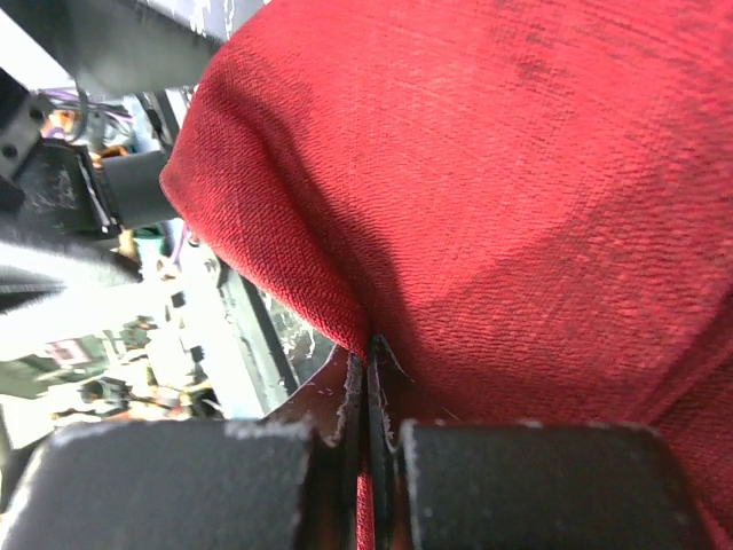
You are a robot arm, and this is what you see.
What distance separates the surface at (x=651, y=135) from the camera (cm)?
6.9 cm.
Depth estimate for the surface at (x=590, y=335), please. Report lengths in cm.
7.9 cm.
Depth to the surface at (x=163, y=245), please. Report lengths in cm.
70.7 cm.
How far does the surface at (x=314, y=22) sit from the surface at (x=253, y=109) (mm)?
29 mm.
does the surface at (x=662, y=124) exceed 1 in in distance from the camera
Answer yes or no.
Yes.
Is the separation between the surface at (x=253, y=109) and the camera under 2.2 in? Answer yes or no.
No.
